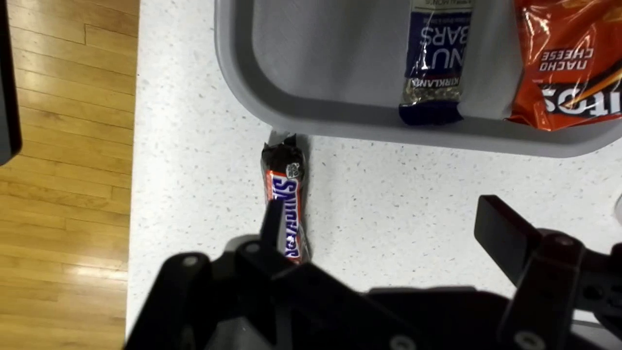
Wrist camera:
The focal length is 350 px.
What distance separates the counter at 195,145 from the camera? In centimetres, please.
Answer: Relative to the camera, the counter at 195,145 sits at a depth of 25.5 cm.
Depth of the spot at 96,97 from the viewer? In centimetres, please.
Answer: Measured from the camera, the spot at 96,97 is 110.6 cm away.
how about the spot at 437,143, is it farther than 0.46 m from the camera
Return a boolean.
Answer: false
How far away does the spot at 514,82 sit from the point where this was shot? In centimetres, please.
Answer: The depth of the spot at 514,82 is 24.8 cm.
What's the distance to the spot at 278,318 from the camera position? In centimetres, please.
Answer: In this image, the depth of the spot at 278,318 is roughly 9.6 cm.
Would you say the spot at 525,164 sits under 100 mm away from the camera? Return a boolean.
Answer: false
